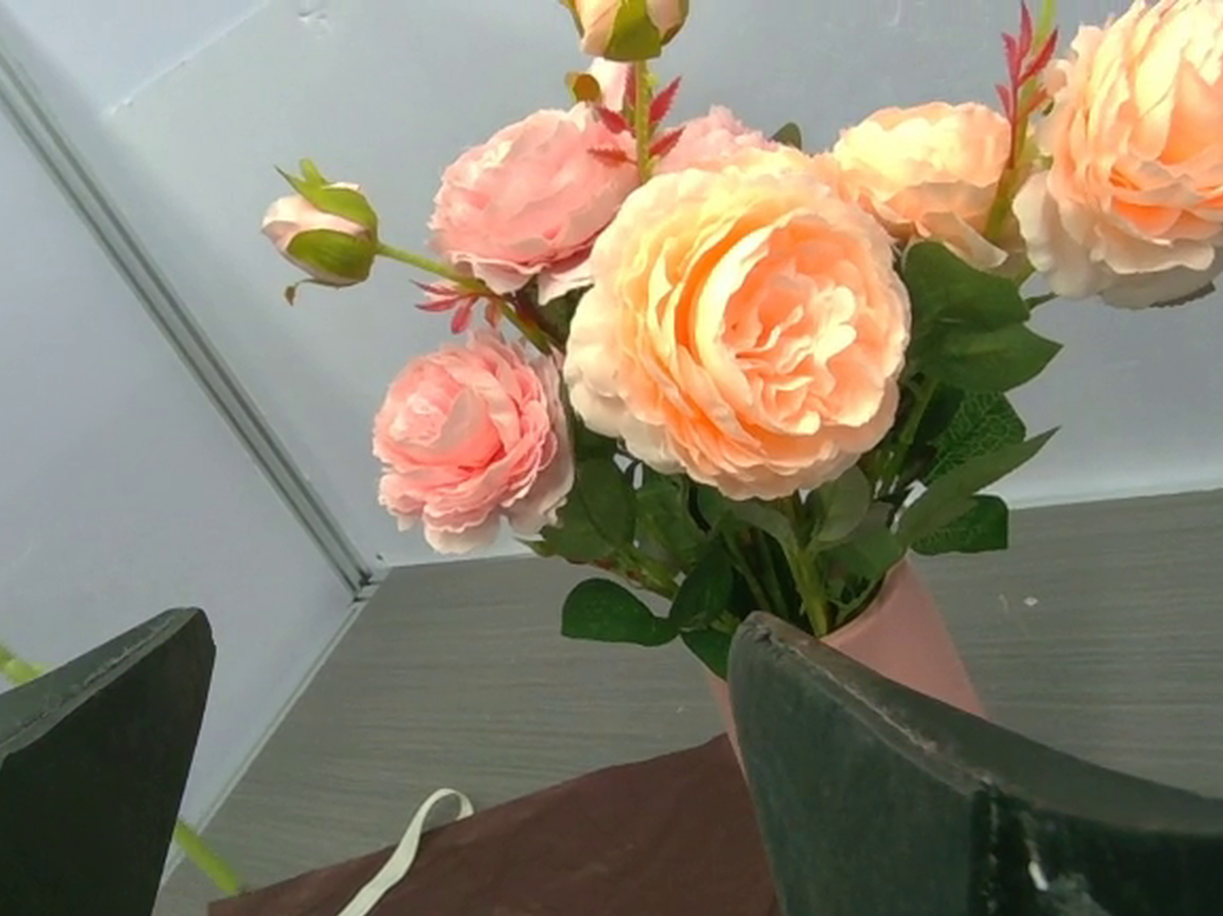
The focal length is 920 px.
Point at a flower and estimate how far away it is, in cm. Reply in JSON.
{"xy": [738, 340], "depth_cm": 19.5}
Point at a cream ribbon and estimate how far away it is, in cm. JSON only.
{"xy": [401, 859], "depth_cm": 72.8}
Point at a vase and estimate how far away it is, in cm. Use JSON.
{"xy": [899, 641], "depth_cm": 32.8}
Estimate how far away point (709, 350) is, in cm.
19.2
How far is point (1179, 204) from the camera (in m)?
0.20
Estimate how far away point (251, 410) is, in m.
1.08
